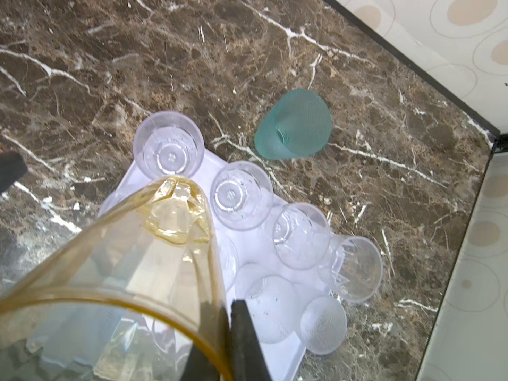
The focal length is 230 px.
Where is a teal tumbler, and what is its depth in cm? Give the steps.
Pixel: (294, 130)
Endpoints: (271, 110), (319, 150)
Apparent size = sqrt((319 - 271)^2 + (150 - 110)^2) = 62 px
True size: about 7.8 cm
Depth = focal length * true size / apparent size = 230 * 7.8 / 62 = 28.9 cm
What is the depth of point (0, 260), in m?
0.320
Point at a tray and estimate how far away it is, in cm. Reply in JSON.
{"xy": [282, 354], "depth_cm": 38.7}
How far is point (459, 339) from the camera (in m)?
0.467
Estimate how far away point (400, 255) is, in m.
0.445
